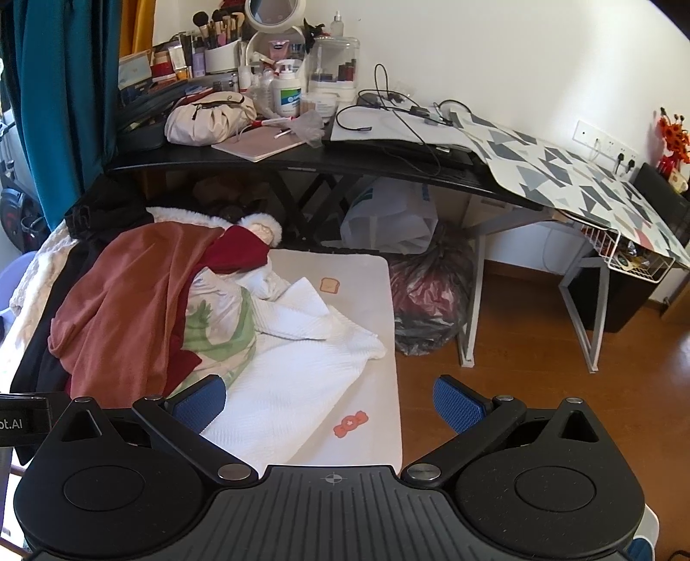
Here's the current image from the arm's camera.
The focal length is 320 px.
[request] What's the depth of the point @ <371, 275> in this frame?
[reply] ~75.2 cm.
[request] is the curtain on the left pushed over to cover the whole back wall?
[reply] No, the wall is exposed
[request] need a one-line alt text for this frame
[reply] A robot gripper faces a cluttered room with piled clothes, a cosmetics-covered desk and a folding table.
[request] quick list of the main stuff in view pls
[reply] Clothes pile, desk, cosmetics, mirror, cables, plastic bags, curtain, patterned table cover, gripper
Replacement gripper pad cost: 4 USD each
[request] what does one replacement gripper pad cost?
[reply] 4 USD
